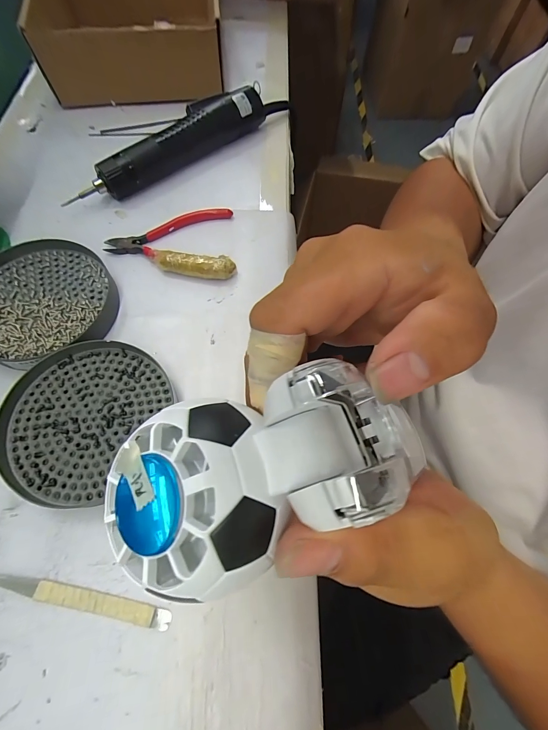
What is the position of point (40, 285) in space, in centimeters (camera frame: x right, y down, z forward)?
(-19.6, -6.6, 26.2)

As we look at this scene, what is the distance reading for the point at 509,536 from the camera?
23.6 cm

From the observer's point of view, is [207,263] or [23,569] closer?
[23,569]

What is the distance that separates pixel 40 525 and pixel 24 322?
152mm

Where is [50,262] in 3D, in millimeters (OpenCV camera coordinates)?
(-195, -89, 273)

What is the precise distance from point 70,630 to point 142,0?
29.23 inches

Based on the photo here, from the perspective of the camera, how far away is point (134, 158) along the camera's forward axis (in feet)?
0.98

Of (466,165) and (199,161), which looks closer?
(466,165)

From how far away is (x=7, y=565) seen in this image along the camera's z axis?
0.19 meters

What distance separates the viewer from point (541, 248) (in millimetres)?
202

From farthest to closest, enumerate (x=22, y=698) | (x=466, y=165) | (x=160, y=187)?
1. (x=160, y=187)
2. (x=466, y=165)
3. (x=22, y=698)

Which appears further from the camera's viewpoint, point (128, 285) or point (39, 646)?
point (128, 285)

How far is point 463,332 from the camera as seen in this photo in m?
0.09

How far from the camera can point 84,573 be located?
19.3 cm

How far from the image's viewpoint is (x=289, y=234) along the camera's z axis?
319 mm

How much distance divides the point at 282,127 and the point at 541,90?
0.28 meters

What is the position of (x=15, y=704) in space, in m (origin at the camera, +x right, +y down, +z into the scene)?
(-0.139, 0.182, 0.168)

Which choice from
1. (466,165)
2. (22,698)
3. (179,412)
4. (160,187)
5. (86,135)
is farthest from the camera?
(86,135)

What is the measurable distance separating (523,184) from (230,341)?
245 millimetres

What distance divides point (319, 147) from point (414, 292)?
1395 millimetres

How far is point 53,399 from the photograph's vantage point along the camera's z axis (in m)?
0.23

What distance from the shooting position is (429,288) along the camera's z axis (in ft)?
0.37

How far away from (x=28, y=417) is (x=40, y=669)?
0.482 feet
